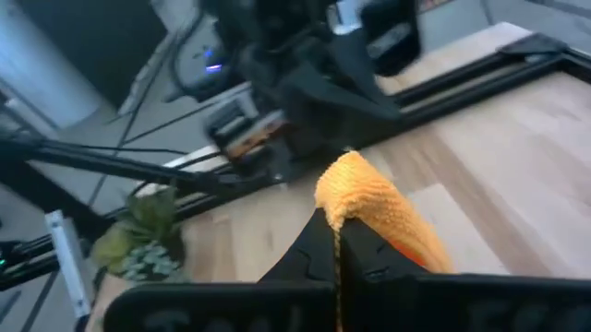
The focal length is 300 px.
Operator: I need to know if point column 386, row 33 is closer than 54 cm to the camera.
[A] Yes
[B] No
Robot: A
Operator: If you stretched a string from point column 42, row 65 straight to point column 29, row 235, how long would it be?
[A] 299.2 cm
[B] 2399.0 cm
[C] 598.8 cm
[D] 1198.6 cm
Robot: A
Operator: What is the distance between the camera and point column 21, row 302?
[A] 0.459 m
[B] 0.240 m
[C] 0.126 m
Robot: A
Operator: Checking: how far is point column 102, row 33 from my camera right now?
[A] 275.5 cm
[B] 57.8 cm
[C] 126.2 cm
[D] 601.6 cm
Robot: A
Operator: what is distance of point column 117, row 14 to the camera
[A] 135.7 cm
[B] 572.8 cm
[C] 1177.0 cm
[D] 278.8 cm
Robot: D
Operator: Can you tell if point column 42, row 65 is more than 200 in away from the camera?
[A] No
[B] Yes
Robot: A
